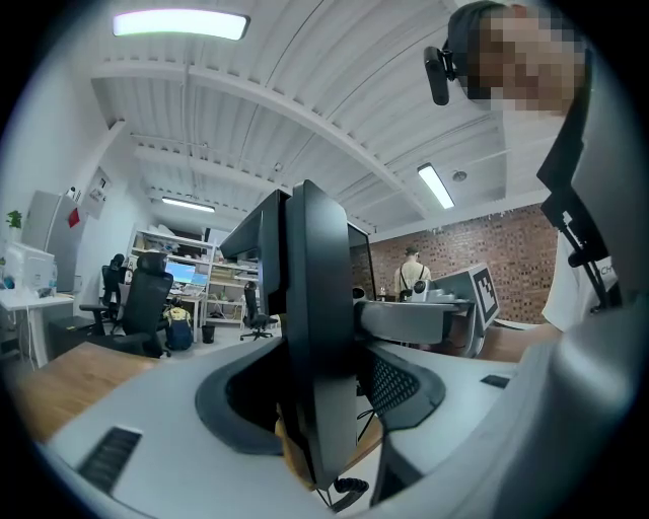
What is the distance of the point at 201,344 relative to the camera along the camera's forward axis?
1853mm

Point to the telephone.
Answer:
(352, 493)

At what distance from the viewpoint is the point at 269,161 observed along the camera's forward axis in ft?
6.890

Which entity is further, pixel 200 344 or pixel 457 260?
pixel 457 260

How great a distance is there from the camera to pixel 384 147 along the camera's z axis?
1713 mm

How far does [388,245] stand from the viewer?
12.160ft

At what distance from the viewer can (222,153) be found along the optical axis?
1.830 meters

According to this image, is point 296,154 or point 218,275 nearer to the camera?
point 296,154

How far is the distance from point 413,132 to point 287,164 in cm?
183.4

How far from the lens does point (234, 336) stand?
8.449ft

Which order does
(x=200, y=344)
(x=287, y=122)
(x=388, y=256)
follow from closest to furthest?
(x=287, y=122)
(x=200, y=344)
(x=388, y=256)

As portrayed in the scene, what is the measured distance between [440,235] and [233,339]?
4.556 m

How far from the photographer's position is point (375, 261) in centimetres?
393.8

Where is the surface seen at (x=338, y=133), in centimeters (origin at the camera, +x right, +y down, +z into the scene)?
(15.9, -142.5, 147.5)

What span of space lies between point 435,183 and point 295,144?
1.960 metres

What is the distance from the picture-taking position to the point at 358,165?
212.6cm

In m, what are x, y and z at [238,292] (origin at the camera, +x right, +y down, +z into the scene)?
(-2.277, 0.947, 3.719)

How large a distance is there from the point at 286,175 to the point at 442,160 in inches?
98.50
